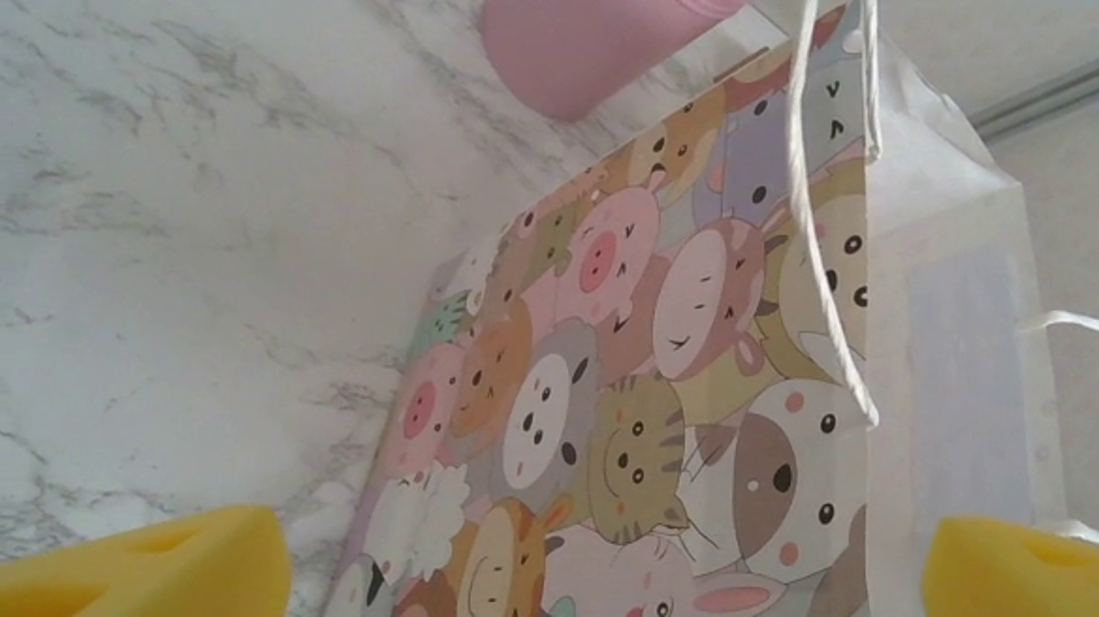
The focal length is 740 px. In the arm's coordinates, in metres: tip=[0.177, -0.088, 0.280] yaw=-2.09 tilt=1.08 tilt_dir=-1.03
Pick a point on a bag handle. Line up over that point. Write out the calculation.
Bag handle: pixel (810, 228)
Going straight down, the gripper lands at: (137, 578)
Offset right in the picture: about 0.078 m
Offset up in the picture: about 0.081 m
Picture right, in the arm's axes = (cos(yaw), sin(yaw)) = (cos(-2.09), sin(-2.09)) = (-0.496, -0.868)
Picture up, in the arm's axes = (-sin(yaw), cos(yaw)) = (0.868, -0.496)
Move = offset right * picture right + offset up * picture up = 0.078 * (-0.496, -0.868) + 0.081 * (0.868, -0.496) = (0.032, -0.108) m
Target = tip + move = (0.177, -0.088) + (0.032, -0.108) = (0.209, -0.196) m
Distance to move = sqrt(0.032^2 + (-0.108)^2) = 0.113 m
Already lined up (within 0.02 m)? 0.113 >= 0.02, so no
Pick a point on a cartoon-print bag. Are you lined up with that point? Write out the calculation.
Cartoon-print bag: pixel (612, 506)
Going straight down, the gripper lands at: (137, 578)
Offset right in the picture: about 0.083 m
Offset up in the picture: about 0.021 m
Picture right, in the arm's axes = (cos(yaw), sin(yaw)) = (cos(-2.09), sin(-2.09)) = (-0.496, -0.868)
Picture up, in the arm's axes = (-sin(yaw), cos(yaw)) = (0.868, -0.496)
Move = offset right * picture right + offset up * picture up = 0.083 * (-0.496, -0.868) + 0.021 * (0.868, -0.496) = (-0.023, -0.082) m
Target = tip + move = (0.177, -0.088) + (-0.023, -0.082) = (0.154, -0.170) m
Distance to move = sqrt((-0.023)^2 + (-0.082)^2) = 0.085 m
Lined up (within 0.02 m)? 0.085 >= 0.02, so no
